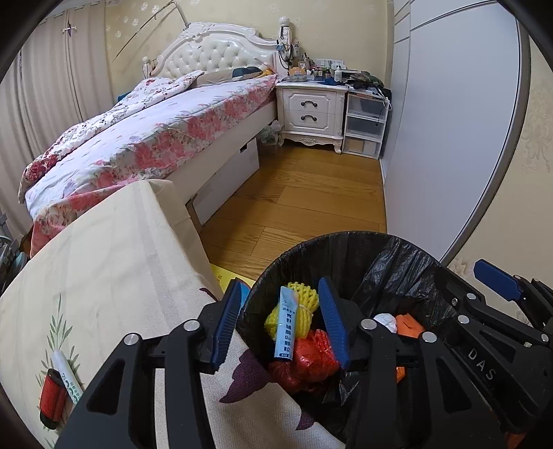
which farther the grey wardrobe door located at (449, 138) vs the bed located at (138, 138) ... bed
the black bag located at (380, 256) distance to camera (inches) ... 10.2
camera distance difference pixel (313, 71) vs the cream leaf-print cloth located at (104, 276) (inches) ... 48.5
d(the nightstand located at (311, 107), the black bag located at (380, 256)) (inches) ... 58.8
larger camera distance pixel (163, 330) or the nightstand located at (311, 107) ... nightstand located at (311, 107)
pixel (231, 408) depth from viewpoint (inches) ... 3.4
